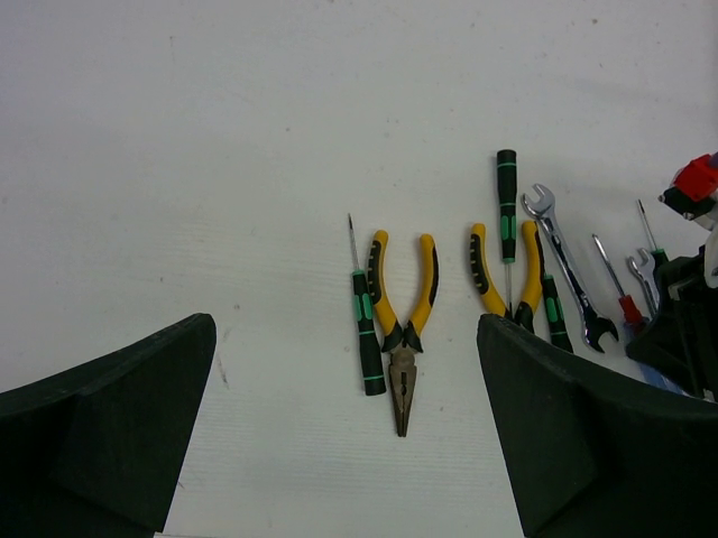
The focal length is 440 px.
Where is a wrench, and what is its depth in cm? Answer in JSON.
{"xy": [597, 325], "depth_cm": 37.0}
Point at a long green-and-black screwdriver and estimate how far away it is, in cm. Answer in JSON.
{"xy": [507, 156], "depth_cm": 37.1}
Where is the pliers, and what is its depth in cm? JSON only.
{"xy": [402, 342], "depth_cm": 34.0}
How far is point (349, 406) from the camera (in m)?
0.337
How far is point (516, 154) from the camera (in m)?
0.387
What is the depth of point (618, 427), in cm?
6.8
